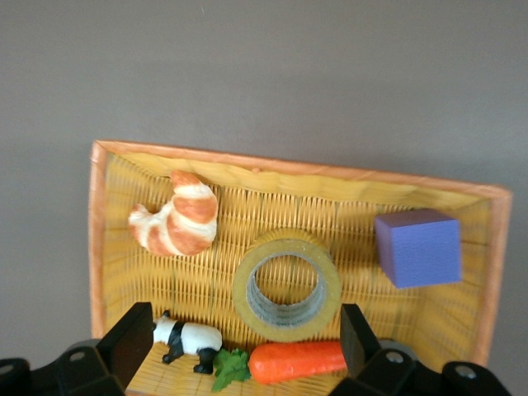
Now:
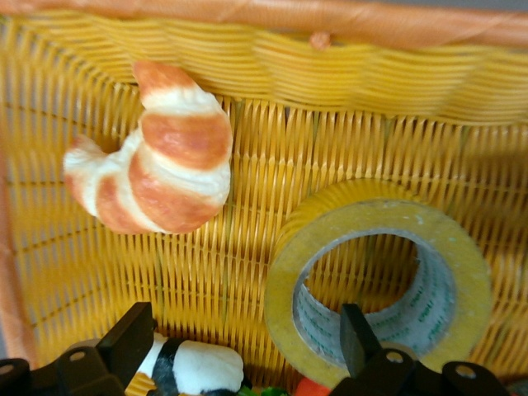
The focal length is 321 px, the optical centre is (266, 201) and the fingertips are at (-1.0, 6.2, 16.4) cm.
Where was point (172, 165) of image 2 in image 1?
[189, 221]
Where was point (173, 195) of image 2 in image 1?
[189, 236]
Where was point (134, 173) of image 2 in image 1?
[169, 225]
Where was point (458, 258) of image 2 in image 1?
[322, 266]
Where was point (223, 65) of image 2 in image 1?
[214, 173]
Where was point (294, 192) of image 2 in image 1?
[251, 234]
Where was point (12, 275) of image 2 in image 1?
[101, 276]
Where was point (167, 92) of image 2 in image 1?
[187, 187]
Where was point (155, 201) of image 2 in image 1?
[179, 239]
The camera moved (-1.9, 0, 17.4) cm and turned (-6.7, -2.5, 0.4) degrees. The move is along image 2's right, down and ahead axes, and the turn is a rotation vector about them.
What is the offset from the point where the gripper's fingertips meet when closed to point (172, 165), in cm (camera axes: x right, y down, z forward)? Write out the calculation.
Match in image 1: (189, 221)
Lens distortion: small
Corrected for the turn = (189, 221) rotated by (6.7, 2.5, -0.4) degrees = (204, 184)
Shift in x = 204 - 172 = 32 px
Pixels from centre = 204 - 266 = -62 px
Depth = (focal length × move right - pixels from centre × move ahead) / shift = (321 × (-1.9) - (-62) × 17.4) / 32 = (-609.9 - (-1078.8)) / 32 = 468.9 / 32 = 14.7 cm
Right of the camera = (x - centre x) × depth / focal length = (172 - 266) × 14.7 / 321 = -4.3 cm
Down from the camera = (y - centre y) × depth / focal length = (165 - 201) × 14.7 / 321 = -1.6 cm
Offset = (right, down, depth) - fingertips = (-4.3, -1.6, 14.7) - (-1.0, 6.2, 16.4) = (-3.3, -7.8, -1.7) cm
Between the fingers? no
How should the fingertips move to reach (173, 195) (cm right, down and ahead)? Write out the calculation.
Match in image 1: (189, 236)
Lens distortion: small
Corrected for the turn = (189, 236) rotated by (6.7, 2.5, -0.4) degrees = (204, 199)
Shift in x = 204 - 173 = 31 px
Pixels from centre = 204 - 266 = -62 px
Depth = (focal length × move right - pixels from centre × move ahead) / shift = (321 × (-1.9) - (-62) × 17.4) / 31 = (-609.9 - (-1078.8)) / 31 = 468.9 / 31 = 15.1 cm
Right of the camera = (x - centre x) × depth / focal length = (173 - 266) × 15.1 / 321 = -4.4 cm
Down from the camera = (y - centre y) × depth / focal length = (195 - 201) × 15.1 / 321 = -0.3 cm
Offset = (right, down, depth) - fingertips = (-4.4, -0.3, 15.1) - (-1.0, 6.2, 16.4) = (-3.4, -6.5, -1.3) cm
Between the fingers? no
